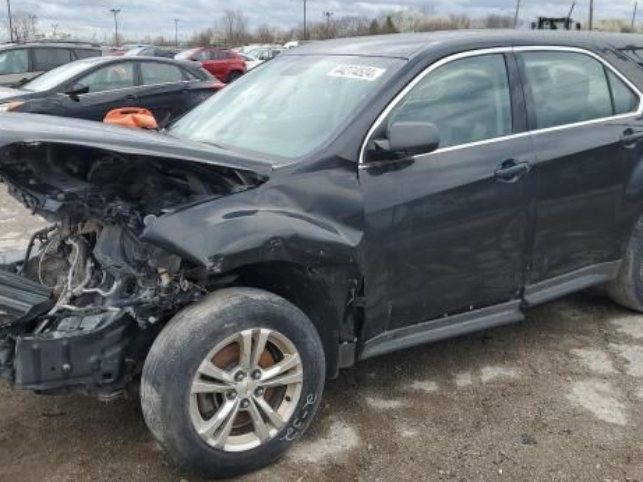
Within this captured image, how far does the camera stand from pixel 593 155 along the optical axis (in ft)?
13.3

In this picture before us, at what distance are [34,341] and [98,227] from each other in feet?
2.62

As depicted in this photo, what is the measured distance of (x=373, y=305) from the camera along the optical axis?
3342 mm

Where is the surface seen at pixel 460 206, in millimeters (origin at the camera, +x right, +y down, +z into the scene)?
(677, -166, 3492)

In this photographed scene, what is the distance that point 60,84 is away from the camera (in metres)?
9.95

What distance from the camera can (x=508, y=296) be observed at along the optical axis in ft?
12.7

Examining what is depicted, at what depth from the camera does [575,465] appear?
10.1 ft

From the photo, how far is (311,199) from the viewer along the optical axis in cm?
313

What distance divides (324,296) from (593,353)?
1.92 m

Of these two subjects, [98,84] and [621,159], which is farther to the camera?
[98,84]

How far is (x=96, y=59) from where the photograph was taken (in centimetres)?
1082

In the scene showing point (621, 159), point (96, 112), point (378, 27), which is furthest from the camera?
point (378, 27)

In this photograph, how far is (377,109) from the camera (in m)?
3.37

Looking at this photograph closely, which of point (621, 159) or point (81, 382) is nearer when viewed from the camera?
point (81, 382)

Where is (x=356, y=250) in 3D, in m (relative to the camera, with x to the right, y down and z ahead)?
(0.15, 0.04, 3.19)

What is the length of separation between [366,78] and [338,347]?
51.8 inches

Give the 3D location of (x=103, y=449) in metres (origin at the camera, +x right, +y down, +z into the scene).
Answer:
(-0.97, 0.93, 3.24)

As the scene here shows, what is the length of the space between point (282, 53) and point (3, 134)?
2.00 metres

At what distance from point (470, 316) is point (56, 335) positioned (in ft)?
6.59

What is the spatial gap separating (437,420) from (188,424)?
1.25m

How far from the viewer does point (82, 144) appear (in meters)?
2.70

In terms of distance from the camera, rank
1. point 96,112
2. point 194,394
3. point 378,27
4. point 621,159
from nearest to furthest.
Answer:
point 194,394, point 621,159, point 96,112, point 378,27
